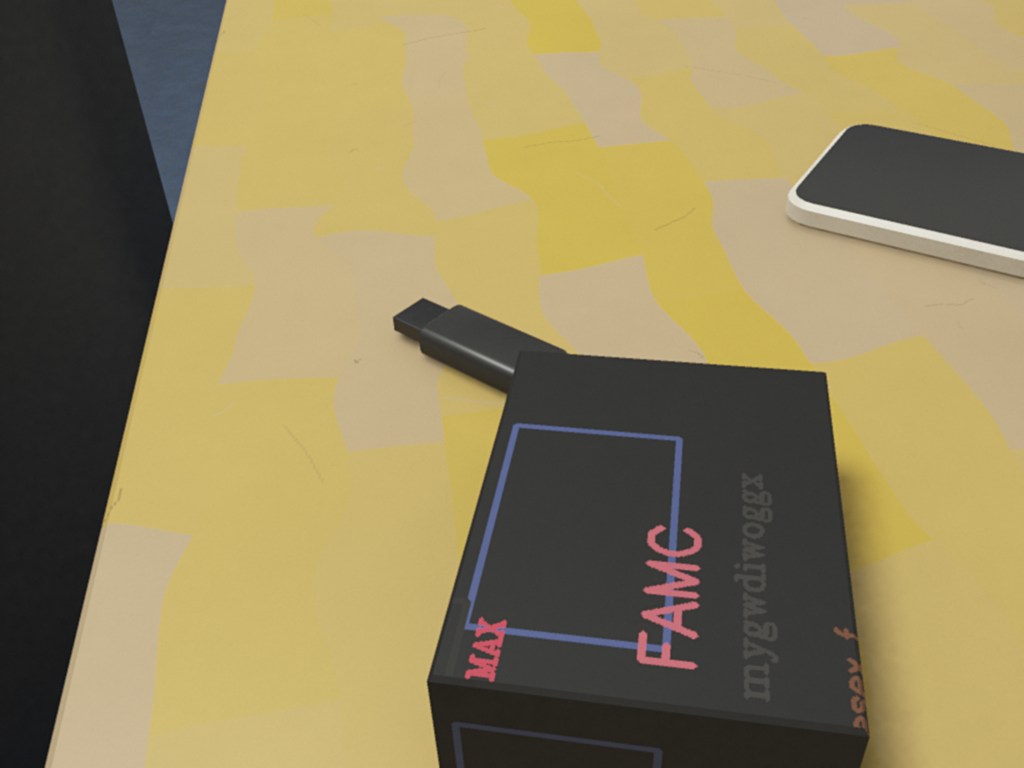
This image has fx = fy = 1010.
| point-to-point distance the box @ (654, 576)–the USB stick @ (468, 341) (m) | 0.104 |
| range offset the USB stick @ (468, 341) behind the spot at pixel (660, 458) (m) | 0.066 |
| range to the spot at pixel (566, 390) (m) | 0.206 |
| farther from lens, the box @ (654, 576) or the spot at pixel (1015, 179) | spot at pixel (1015, 179) |
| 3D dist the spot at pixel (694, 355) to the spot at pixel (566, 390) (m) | 0.067 |
